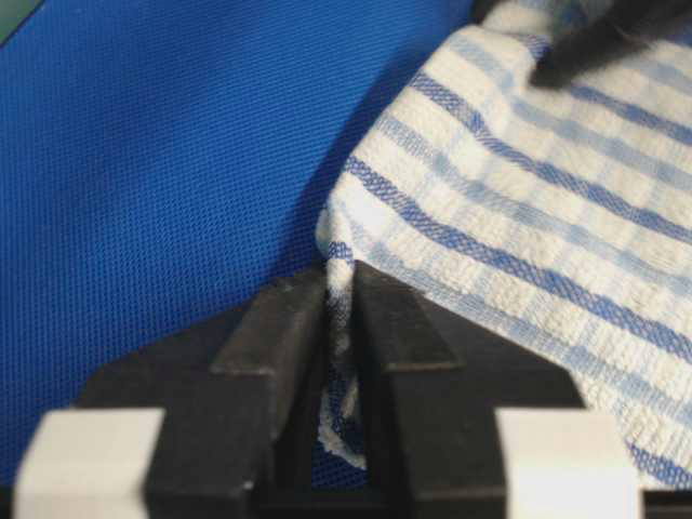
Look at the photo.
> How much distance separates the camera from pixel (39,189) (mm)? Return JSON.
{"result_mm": 175}
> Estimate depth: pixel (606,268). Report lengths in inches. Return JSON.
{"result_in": 6.2}
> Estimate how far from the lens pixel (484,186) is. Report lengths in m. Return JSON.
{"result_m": 0.169}
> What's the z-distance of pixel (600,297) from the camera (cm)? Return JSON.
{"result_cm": 15.4}
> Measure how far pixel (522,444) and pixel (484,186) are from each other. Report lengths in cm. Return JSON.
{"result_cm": 10.5}
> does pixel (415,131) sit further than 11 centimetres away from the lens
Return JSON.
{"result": true}
